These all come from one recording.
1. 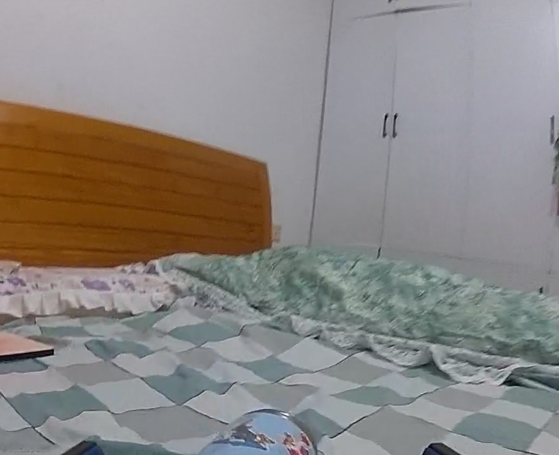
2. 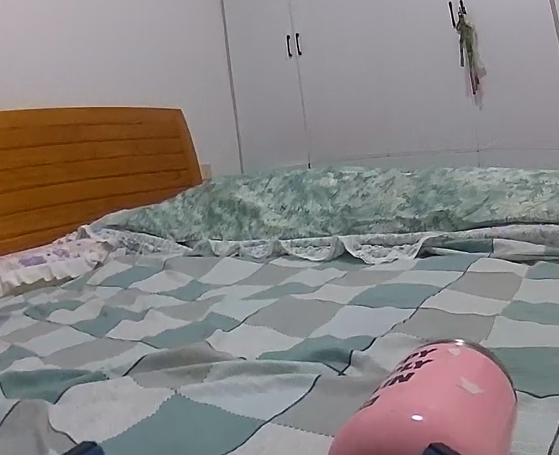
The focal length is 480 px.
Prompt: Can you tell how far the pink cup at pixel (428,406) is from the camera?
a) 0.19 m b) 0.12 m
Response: a) 0.19 m

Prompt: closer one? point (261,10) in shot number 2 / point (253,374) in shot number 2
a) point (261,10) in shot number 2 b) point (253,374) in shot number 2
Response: b) point (253,374) in shot number 2

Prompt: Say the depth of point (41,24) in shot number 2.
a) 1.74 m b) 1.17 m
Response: a) 1.74 m

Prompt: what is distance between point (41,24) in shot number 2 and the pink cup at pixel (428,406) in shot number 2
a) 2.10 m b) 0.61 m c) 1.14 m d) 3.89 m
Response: a) 2.10 m

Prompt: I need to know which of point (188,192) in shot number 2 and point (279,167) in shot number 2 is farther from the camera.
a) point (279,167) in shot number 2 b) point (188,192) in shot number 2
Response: a) point (279,167) in shot number 2

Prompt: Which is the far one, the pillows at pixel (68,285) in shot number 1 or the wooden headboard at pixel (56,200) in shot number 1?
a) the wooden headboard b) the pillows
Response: a) the wooden headboard

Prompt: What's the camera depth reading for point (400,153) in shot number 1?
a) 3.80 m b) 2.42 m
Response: b) 2.42 m

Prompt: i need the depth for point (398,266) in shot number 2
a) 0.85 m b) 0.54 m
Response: a) 0.85 m

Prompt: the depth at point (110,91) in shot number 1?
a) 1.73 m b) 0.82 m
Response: a) 1.73 m

